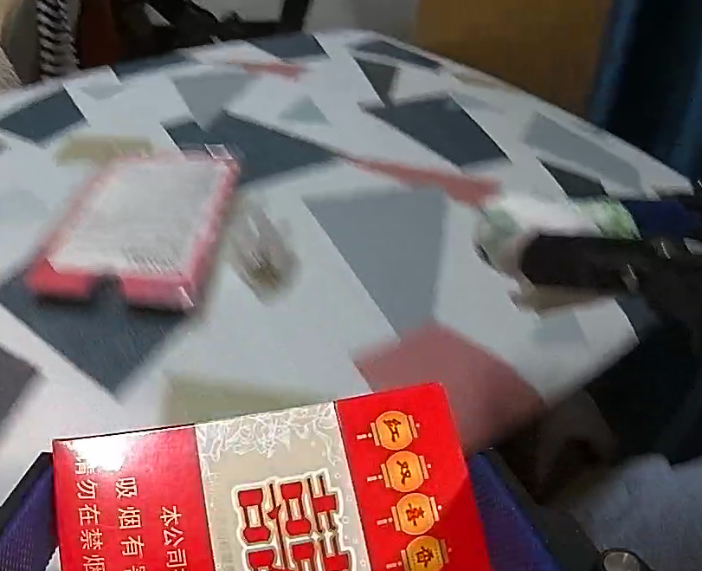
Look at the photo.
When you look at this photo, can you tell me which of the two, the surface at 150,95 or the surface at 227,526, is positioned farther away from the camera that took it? surface at 150,95
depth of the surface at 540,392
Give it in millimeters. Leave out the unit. 266
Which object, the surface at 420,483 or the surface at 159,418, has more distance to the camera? surface at 159,418
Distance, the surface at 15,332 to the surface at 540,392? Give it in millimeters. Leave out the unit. 282
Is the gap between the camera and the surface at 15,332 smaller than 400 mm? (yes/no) yes
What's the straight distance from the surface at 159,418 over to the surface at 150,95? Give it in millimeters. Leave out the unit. 397
